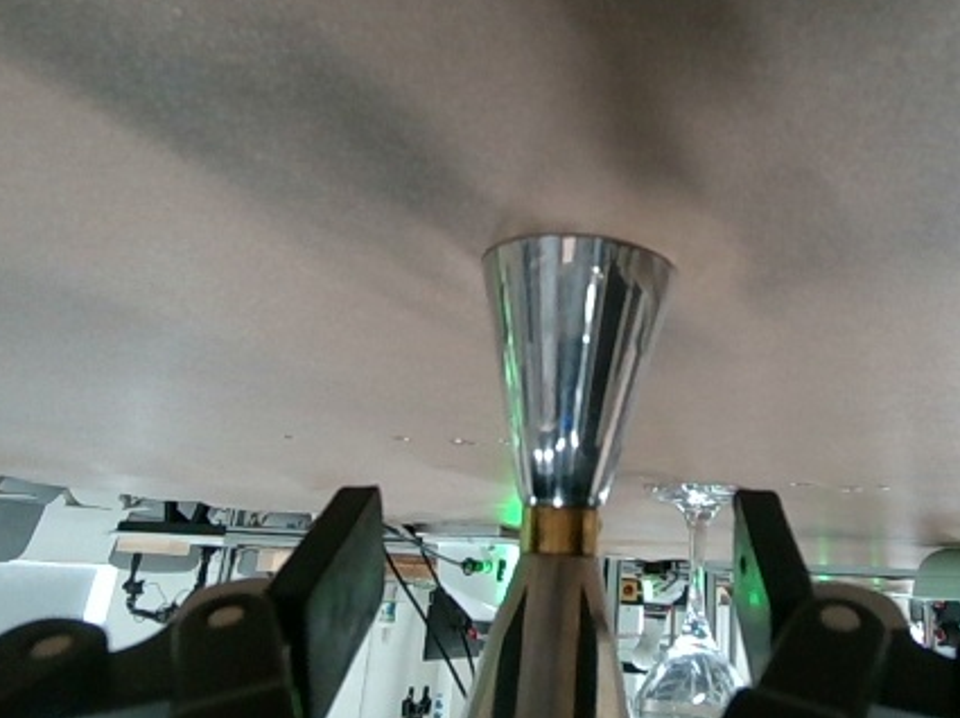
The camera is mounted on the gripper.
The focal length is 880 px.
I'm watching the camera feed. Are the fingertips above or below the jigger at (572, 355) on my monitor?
below
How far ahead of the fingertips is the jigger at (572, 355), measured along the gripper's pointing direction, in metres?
0.006m
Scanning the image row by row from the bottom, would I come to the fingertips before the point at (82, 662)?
no
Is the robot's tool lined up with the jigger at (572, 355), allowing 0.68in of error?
no
